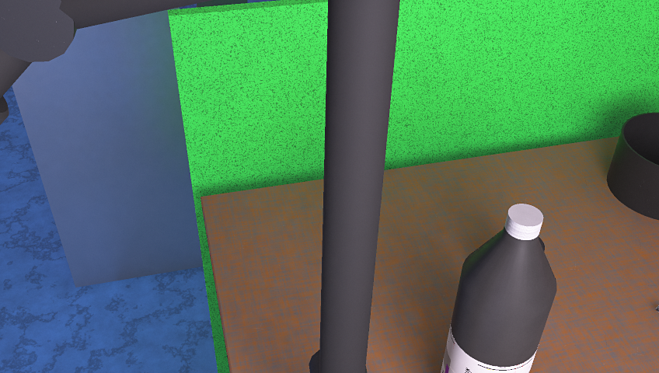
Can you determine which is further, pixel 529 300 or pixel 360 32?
pixel 529 300

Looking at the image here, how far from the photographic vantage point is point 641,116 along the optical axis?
1.120 meters

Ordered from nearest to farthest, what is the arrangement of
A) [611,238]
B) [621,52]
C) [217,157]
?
1. [611,238]
2. [217,157]
3. [621,52]

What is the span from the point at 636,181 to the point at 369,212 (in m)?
0.730

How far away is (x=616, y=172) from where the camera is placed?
108.8 centimetres

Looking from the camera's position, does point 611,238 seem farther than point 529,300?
Yes

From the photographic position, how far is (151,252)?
2161mm

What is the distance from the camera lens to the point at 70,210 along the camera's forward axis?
1.981m

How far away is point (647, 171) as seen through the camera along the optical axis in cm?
102.5

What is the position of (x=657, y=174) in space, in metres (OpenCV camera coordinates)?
(0.490, -0.018, 1.017)

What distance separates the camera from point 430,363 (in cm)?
84.1

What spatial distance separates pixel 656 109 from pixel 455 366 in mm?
849

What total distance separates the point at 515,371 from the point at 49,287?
6.110ft

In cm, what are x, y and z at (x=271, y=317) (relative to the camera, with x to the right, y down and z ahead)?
(-7.6, 17.2, 89.3)

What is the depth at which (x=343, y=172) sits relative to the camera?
44.7 cm

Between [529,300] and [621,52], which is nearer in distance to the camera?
[529,300]

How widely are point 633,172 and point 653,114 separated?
14.0 cm

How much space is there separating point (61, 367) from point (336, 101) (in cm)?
179.9

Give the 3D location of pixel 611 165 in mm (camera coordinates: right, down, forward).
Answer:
(463, -34, 1116)

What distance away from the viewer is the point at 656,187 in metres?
1.028

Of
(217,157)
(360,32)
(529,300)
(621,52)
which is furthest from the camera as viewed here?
(621,52)

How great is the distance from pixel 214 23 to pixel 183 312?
4.367 feet

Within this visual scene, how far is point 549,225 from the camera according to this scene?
41.08 inches
